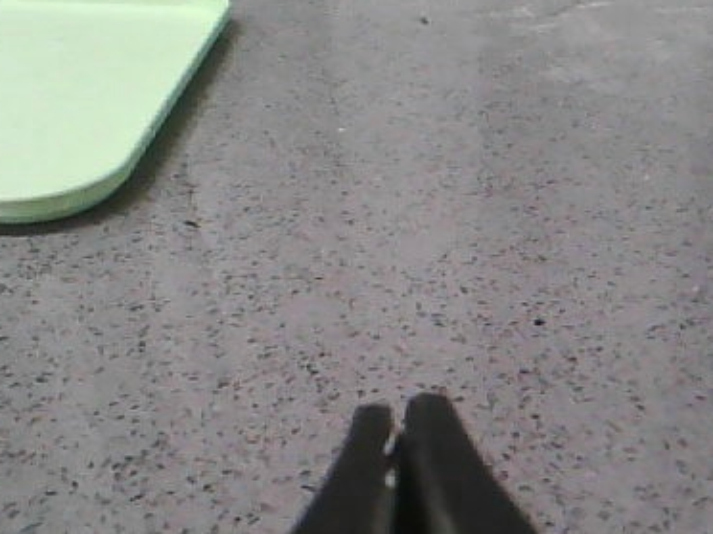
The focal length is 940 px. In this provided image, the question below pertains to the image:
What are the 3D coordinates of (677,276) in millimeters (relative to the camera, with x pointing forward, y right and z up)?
(292, 100, -3)

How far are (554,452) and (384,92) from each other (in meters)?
0.242

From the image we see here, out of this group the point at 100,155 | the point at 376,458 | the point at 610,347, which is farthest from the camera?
the point at 100,155

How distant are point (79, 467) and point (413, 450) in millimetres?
145

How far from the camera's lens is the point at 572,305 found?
0.277 meters

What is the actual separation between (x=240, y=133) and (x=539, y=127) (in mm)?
125

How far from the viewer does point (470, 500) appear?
8.8 centimetres

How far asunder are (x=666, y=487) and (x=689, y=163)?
182 millimetres

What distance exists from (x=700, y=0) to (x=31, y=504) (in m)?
0.498

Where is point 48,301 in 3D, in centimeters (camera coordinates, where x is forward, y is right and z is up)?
(28.1, -8.9, -1.0)

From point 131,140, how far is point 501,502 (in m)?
0.313

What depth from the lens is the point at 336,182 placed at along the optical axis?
0.349 metres

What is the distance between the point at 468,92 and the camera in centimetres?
43.0

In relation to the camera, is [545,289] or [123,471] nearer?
[123,471]

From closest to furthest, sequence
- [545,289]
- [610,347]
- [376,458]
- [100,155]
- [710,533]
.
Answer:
1. [376,458]
2. [710,533]
3. [610,347]
4. [545,289]
5. [100,155]

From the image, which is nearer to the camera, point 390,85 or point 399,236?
point 399,236

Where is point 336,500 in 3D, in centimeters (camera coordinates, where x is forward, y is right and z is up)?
(9.0, -0.2, -2.2)

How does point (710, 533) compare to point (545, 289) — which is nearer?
point (710, 533)

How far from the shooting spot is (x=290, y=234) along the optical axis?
0.315m

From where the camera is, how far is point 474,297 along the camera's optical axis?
0.925 ft

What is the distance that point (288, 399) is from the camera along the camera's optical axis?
9.56 inches

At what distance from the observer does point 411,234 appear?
1.034 ft

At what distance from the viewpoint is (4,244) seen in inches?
12.24
